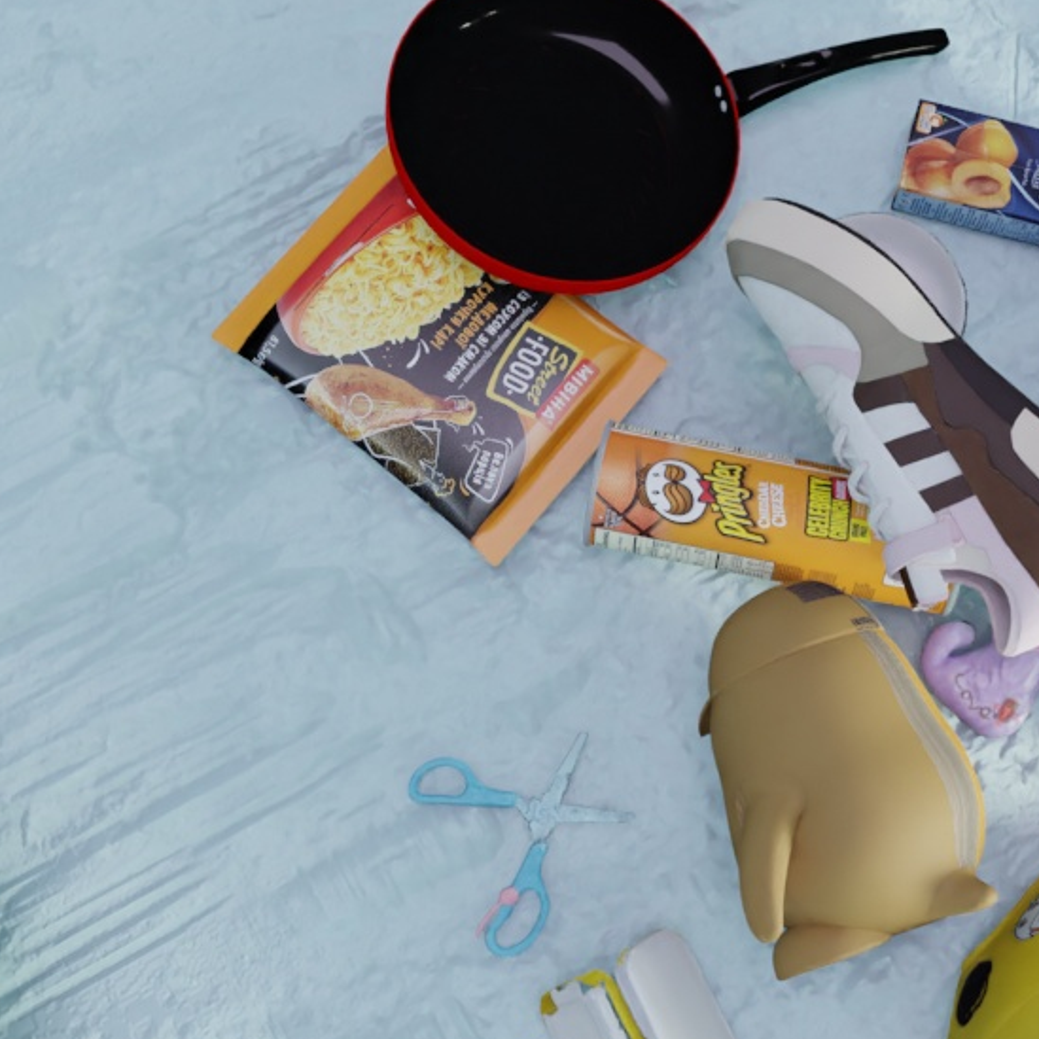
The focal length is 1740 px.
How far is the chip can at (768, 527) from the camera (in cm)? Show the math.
Edges: (587, 537), (909, 598)
Physical size across the line of sight ~ 19.0 cm
Apparent size = sqrt((909 - 587)**2 + (598 - 537)**2) = 328 px
Depth = focal length * physical size / apparent size = 1740 * 19.0 / 328 = 100.8 cm
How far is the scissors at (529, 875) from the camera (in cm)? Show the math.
Edges: (429, 760), (526, 951)
Physical size across the line of sight ~ 12.4 cm
Apparent size = sqrt((526 - 429)**2 + (951 - 760)**2) = 214 px
Depth = focal length * physical size / apparent size = 1740 * 12.4 / 214 = 100.8 cm
